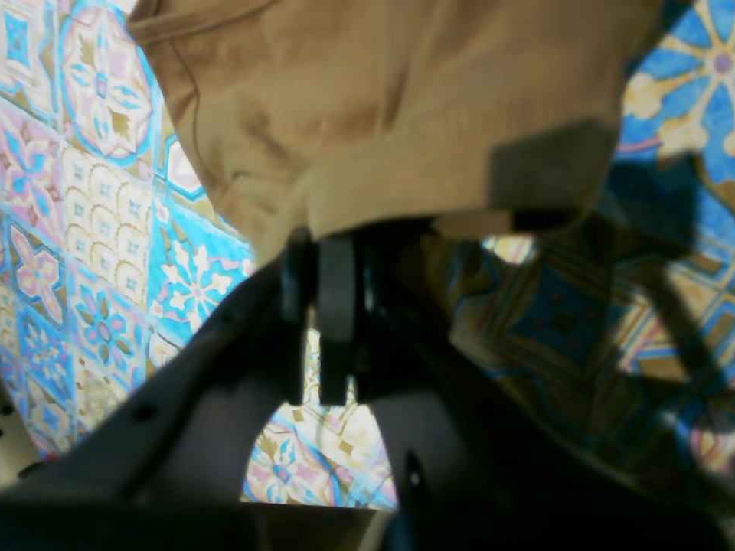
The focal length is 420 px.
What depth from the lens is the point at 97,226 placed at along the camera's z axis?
0.910 ft

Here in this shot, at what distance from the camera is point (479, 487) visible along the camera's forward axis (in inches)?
2.25

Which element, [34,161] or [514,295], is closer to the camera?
[514,295]

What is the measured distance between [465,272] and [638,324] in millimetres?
62

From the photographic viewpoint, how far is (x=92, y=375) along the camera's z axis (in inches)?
13.60

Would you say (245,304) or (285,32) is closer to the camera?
(245,304)

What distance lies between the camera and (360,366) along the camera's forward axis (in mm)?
96

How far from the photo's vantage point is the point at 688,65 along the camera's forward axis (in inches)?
5.04

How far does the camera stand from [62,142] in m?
0.266

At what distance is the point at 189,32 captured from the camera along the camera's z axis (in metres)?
0.177

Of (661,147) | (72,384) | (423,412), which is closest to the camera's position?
(423,412)

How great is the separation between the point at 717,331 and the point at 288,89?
6.88 inches

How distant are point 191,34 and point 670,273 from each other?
208 millimetres

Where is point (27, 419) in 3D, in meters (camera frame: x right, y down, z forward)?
(-0.398, 0.170, 0.448)

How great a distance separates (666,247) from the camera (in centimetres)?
14.4

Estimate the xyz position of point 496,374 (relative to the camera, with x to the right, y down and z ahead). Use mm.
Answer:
(54, 42, 182)

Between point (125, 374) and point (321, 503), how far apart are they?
0.615ft

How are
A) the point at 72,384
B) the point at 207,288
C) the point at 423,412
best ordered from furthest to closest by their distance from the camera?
1. the point at 72,384
2. the point at 207,288
3. the point at 423,412

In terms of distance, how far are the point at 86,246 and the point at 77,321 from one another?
0.081 m

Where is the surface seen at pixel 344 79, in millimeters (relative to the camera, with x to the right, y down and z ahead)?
(-9, -74, 156)

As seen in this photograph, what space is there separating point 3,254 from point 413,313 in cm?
43.8

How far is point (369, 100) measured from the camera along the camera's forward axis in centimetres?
15.3

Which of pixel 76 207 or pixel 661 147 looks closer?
pixel 661 147
